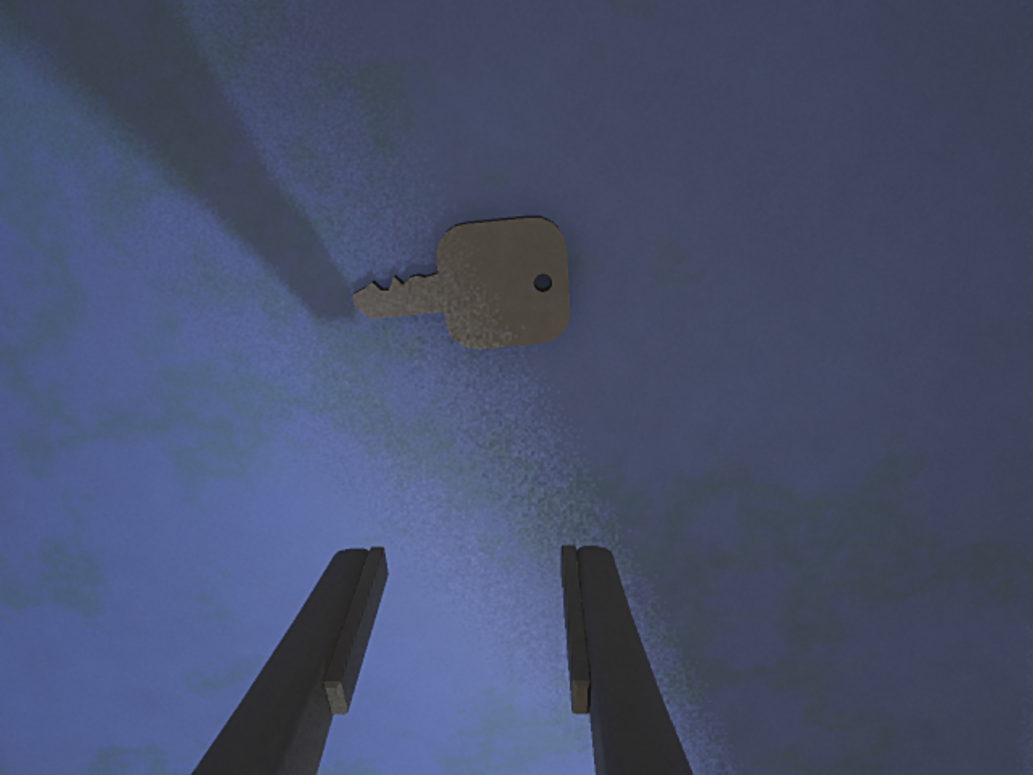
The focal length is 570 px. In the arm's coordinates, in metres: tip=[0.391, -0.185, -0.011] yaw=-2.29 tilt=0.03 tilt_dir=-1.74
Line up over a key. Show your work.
Key: at (486, 284)
Spot straight below the gripper: (484, 425)
Gap right in the image ≈ 0.002 m
Gap up in the image ≈ 0.036 m
Image right, in the arm's axes = (cos(yaw), sin(yaw)) = (cos(-2.29), sin(-2.29)) = (-0.659, -0.752)
Image up, in the arm's axes = (-sin(yaw), cos(yaw)) = (0.752, -0.659)
Move = gap right * image right + gap up * image up = 0.002 * (-0.659, -0.752) + 0.036 * (0.752, -0.659) = (0.026, -0.025) m
Target = tip + move = (0.391, -0.185) + (0.026, -0.025) = (0.417, -0.210) m
Distance to move = sqrt(0.026^2 + (-0.025)^2) = 0.036 m
Lined up before the move (within 0.02 m)? 0.036 >= 0.02, so no
